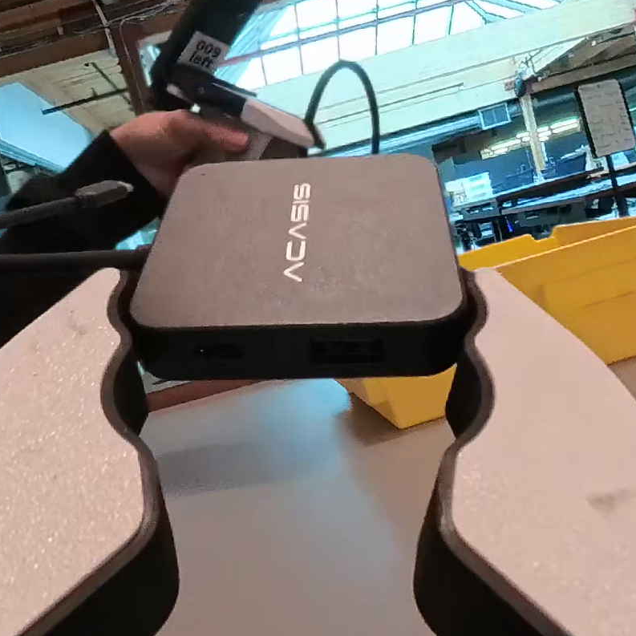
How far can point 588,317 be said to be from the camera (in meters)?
0.507

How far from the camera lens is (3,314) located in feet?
1.566

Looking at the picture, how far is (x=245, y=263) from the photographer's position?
12.2 centimetres

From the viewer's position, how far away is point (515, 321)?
11.1cm

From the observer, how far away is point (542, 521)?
7.5cm

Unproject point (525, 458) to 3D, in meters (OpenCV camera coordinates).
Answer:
(0.026, 0.018, 0.084)

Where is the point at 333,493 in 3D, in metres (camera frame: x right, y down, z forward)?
(0.008, 0.111, 0.408)

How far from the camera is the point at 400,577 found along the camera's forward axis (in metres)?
0.294

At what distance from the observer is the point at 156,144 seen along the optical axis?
480 mm

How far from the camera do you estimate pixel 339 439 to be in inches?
20.27

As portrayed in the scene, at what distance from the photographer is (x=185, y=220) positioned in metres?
0.133
